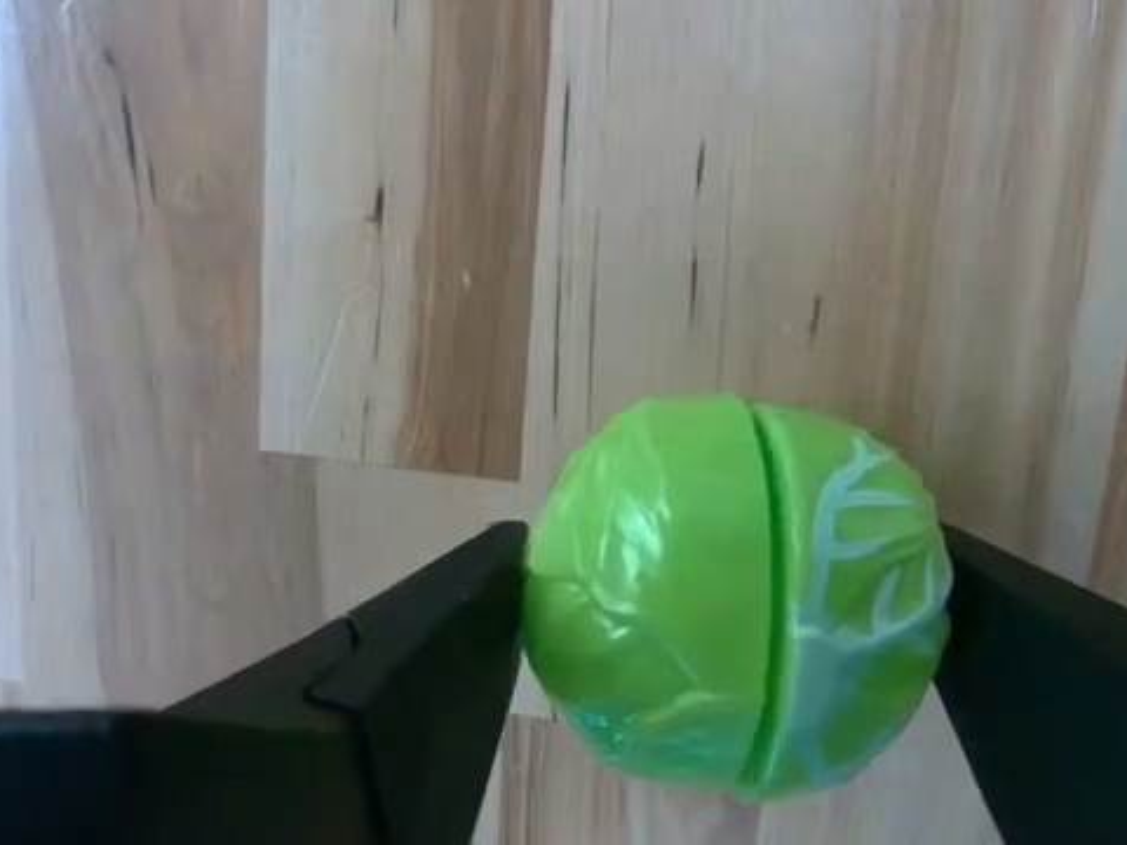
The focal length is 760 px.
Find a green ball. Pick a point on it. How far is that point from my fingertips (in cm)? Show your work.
Where the fingertips would meet: pixel (736, 562), depth ≈ 11.0 cm
Green ball: pixel (740, 566), depth ≈ 7.9 cm
Ahead = object depth − fingertip depth = 7.9 − 11.0 = -3.1 cm
Right of the fingertips ≈ -0.2 cm
Down from the fingertips ≈ -0.5 cm
Distance = √(ahead² + right² + down²) = √((-3.1)² + (-0.2)² + (-0.5)²) = 3.1 cm
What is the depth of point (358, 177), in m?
0.12
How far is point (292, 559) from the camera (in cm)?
12.9
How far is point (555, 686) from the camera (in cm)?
8.7
